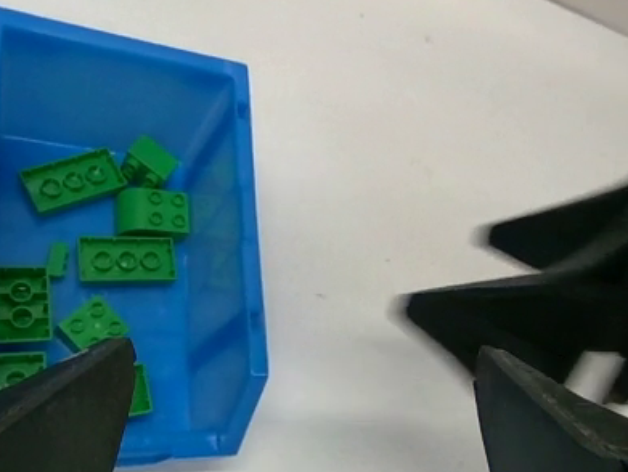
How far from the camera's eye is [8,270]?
14.95 inches

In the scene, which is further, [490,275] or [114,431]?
[490,275]

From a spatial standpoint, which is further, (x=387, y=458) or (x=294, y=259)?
(x=294, y=259)

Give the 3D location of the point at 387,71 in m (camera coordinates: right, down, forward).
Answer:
(0.074, -0.163, 0.643)

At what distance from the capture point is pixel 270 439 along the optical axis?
1.428ft

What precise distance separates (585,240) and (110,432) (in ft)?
0.822

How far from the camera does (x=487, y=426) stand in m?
0.133

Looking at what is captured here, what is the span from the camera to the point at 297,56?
59.4cm

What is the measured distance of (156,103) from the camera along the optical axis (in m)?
0.420

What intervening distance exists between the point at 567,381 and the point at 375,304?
0.962ft

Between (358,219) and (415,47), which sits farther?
(415,47)

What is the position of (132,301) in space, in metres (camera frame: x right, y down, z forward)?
(-0.123, 0.044, 0.427)

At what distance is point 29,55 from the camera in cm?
36.7

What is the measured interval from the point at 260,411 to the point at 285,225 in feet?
0.498

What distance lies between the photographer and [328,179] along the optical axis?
55.3 cm

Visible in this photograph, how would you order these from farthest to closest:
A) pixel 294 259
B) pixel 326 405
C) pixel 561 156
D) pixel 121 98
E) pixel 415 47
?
1. pixel 561 156
2. pixel 415 47
3. pixel 294 259
4. pixel 326 405
5. pixel 121 98

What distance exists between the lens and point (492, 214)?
0.630 meters

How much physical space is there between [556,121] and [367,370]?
1.387ft

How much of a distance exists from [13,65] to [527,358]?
1.052ft

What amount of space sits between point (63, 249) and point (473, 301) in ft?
0.929

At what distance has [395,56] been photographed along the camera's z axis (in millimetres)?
657

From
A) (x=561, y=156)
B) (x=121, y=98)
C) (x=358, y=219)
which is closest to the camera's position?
(x=121, y=98)

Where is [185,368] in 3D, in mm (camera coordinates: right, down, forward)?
(-87, 90, 424)
